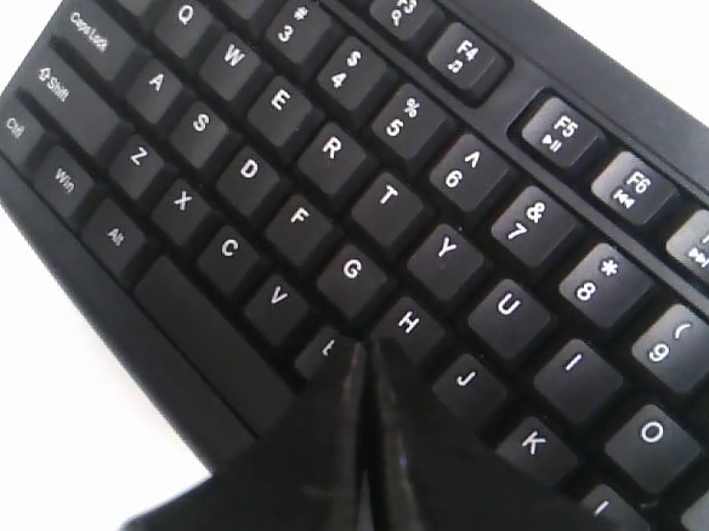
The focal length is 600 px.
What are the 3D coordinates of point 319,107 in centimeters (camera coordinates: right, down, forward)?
(-0.9, -4.1, 15.3)

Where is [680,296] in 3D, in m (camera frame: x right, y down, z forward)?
(0.068, 0.006, 0.126)

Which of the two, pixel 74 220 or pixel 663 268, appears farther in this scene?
pixel 74 220

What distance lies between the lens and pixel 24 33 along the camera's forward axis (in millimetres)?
197

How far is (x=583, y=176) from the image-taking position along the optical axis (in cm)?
13.2

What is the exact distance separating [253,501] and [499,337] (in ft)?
0.28

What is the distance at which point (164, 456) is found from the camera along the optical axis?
0.18 meters

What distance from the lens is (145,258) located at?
0.555ft

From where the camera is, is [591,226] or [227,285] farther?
[227,285]

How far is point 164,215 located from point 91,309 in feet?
0.14

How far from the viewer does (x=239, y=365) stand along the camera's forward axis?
0.16 metres

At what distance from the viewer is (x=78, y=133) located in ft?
0.57

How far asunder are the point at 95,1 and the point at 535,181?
13.6 centimetres

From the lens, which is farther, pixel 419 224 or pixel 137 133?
pixel 137 133

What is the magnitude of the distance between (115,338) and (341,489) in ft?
0.44

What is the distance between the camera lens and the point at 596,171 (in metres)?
0.13

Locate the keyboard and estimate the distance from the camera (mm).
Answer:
(338, 150), 149 mm

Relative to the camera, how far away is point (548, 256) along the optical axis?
13.3 centimetres
